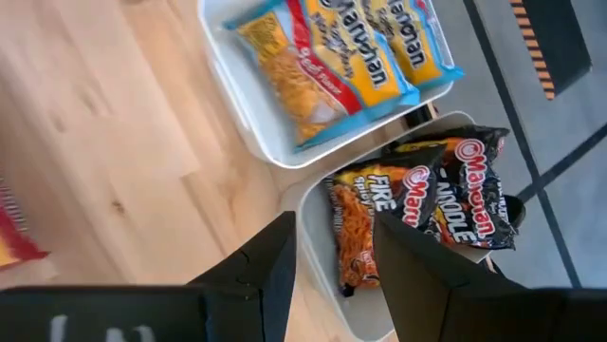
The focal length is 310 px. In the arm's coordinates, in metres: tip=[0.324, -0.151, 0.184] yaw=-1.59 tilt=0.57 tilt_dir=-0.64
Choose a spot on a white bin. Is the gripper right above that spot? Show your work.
White bin: pixel (264, 123)
Where the gripper would land: (247, 211)
Error right in the image ~ 0.012 m
Error up in the image ~ 0.083 m
Image right, in the arm's axes = (cos(yaw), sin(yaw)) = (cos(-1.59), sin(-1.59)) = (-0.019, -1.000)
Image up, in the arm's axes = (-sin(yaw), cos(yaw)) = (1.000, -0.019)
Move = error right * image right + error up * image up = 0.012 * (-0.019, -1.000) + 0.083 * (1.000, -0.019) = (0.083, -0.014) m
Target = tip + move = (0.324, -0.151) + (0.083, -0.014) = (0.407, -0.165) m
Distance to move = sqrt(0.083**2 + (-0.014)**2) = 0.084 m
Lined up (within 0.02 m)? 0.084 >= 0.02, so no
